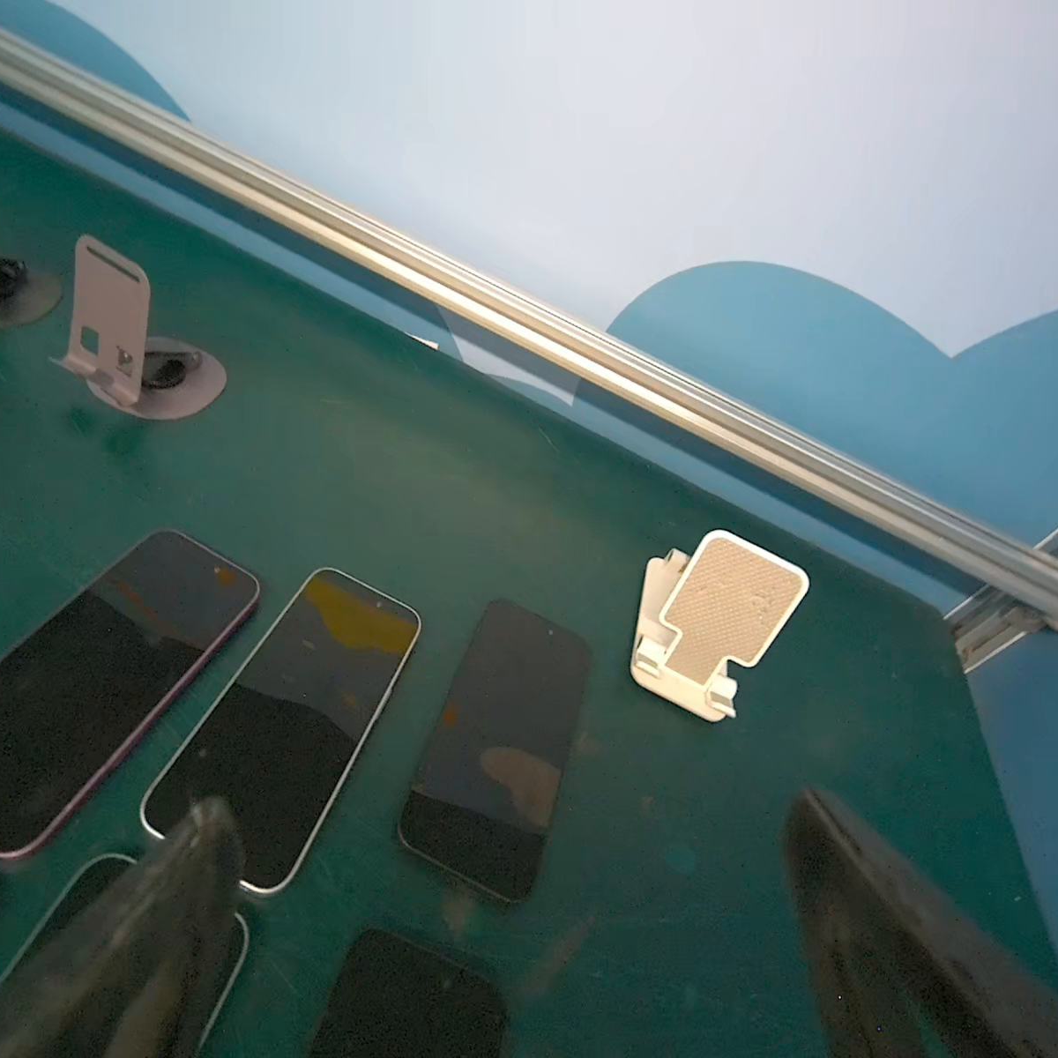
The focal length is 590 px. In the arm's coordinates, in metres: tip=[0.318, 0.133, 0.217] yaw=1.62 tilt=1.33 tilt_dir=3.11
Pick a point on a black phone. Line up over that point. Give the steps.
Black phone: pixel (488, 780)
Going straight down, the gripper lands at: (333, 1043)
Gap right in the image ≈ 0.059 m
Gap up in the image ≈ 0.097 m
Image right, in the arm's axes = (cos(yaw), sin(yaw)) = (cos(1.62), sin(1.62)) = (-0.049, 0.999)
Image up, in the arm's axes = (-sin(yaw), cos(yaw)) = (-0.999, -0.049)
Move = gap right · image right + gap up · image up = 0.059 · (-0.049, 0.999) + 0.097 · (-0.999, -0.049) = (-0.100, 0.054) m
Goal = tip + move = (0.318, 0.133) + (-0.100, 0.054) = (0.218, 0.187) m
Length of the move = √((-0.100)² + 0.054²) = 0.114 m
Already lined up (within 0.02 m)? 0.114 ≥ 0.02, so no
